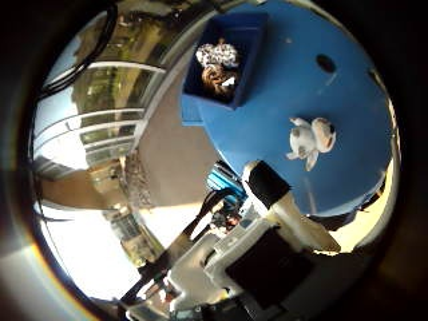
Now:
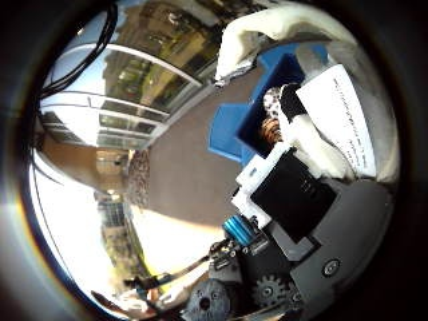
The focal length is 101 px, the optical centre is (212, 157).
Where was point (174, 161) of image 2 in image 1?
[162, 151]
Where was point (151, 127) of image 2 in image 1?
[132, 127]
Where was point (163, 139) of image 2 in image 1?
[147, 135]
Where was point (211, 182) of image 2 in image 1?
[200, 158]
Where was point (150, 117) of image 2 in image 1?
[128, 117]
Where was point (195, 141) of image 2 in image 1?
[175, 125]
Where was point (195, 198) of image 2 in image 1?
[191, 178]
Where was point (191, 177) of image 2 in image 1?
[182, 160]
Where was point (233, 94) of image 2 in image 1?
hidden
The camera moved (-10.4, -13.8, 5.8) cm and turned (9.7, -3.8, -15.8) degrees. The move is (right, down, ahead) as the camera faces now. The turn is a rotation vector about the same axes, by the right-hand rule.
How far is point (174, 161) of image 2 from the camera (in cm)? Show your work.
Same point in image 1: (162, 151)
Lens distortion: small
With the camera's turn undone = (162, 151) rotated by (-9.7, 3.8, 15.8) degrees = (171, 156)
Parallax in y = 156 - 161 = -5 px, too small to triangulate
Depth by eye ≈ 219.6 cm
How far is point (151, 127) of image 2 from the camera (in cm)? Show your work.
Same point in image 1: (132, 127)
Lens distortion: too large to triangulate
Depth by eye ≈ 268.5 cm
